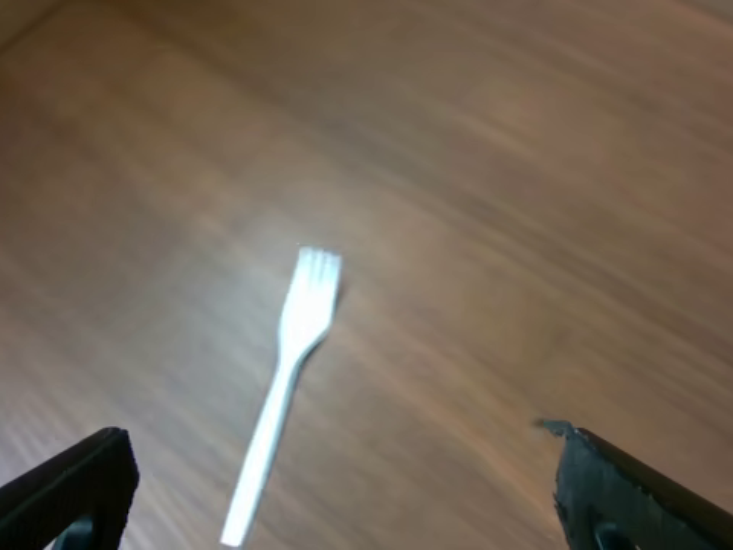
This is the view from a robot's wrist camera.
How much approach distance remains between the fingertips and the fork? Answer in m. 0.197 m
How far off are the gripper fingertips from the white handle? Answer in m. 0.201 m
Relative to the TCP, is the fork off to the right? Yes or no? No
